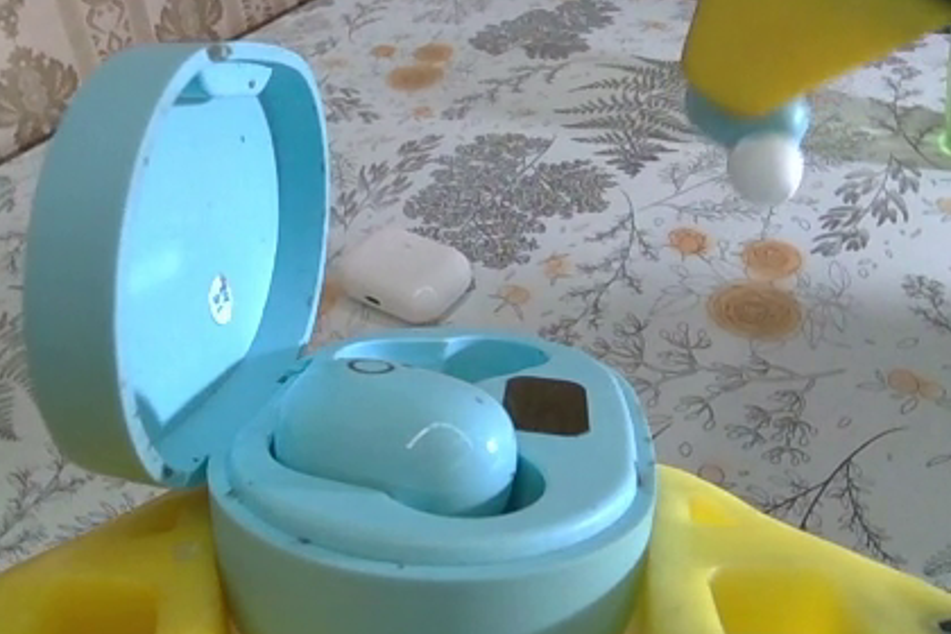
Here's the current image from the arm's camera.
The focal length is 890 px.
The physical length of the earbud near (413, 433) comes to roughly 2 cm.
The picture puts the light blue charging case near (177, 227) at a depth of 9 cm.
